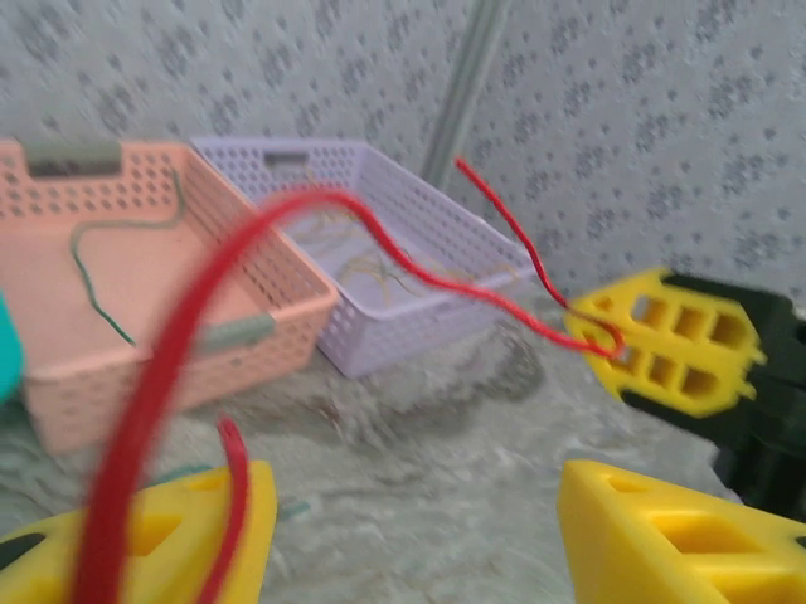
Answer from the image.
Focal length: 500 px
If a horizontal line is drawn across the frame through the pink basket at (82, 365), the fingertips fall below it.
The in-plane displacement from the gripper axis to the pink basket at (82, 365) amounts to 17.8 centimetres left and 7.1 centimetres down.
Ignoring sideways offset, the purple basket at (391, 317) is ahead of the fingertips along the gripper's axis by 27.0 centimetres.
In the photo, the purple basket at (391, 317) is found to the left of the gripper.
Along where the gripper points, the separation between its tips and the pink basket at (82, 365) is 15.1 centimetres.
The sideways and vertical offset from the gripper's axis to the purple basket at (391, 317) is 1.8 centimetres left and 10.3 centimetres down.
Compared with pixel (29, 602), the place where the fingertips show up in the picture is higher.
